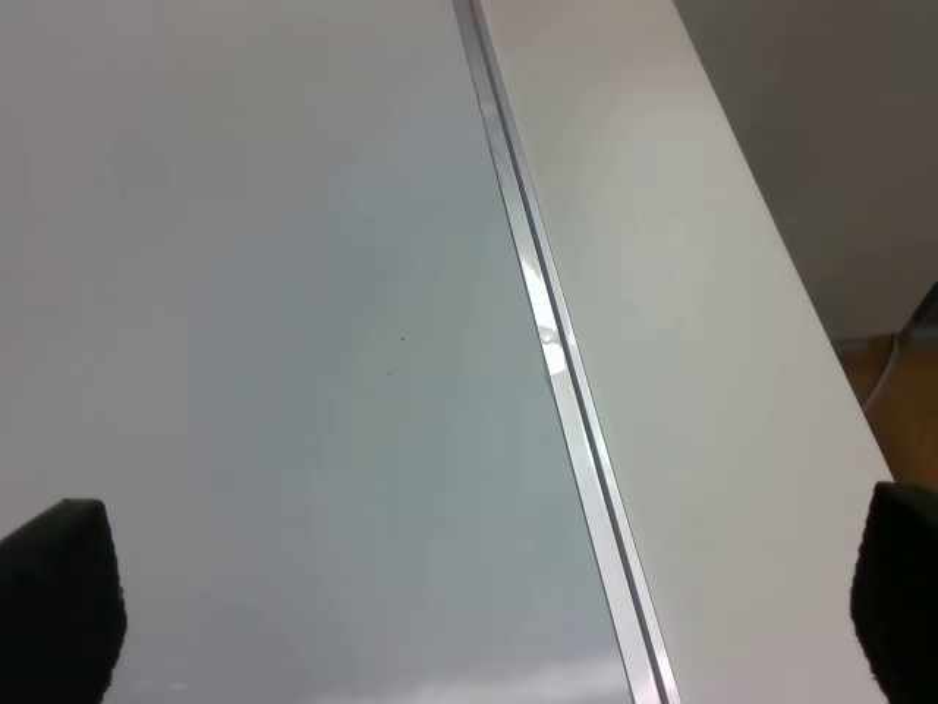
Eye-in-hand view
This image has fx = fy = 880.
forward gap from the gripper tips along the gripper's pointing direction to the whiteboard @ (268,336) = 28.6 cm.
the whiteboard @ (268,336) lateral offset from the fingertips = 9.5 cm to the left.
